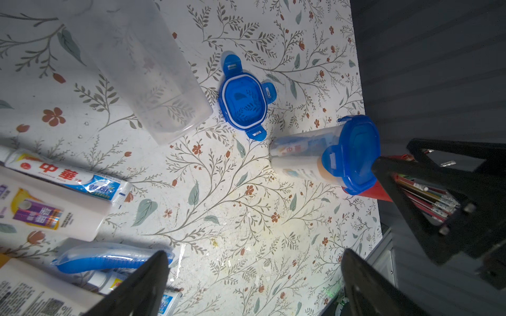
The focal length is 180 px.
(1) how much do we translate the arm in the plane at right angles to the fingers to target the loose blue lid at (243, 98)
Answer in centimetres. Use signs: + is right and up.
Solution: (-1, 4)
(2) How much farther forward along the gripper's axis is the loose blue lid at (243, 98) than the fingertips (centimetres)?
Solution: 24
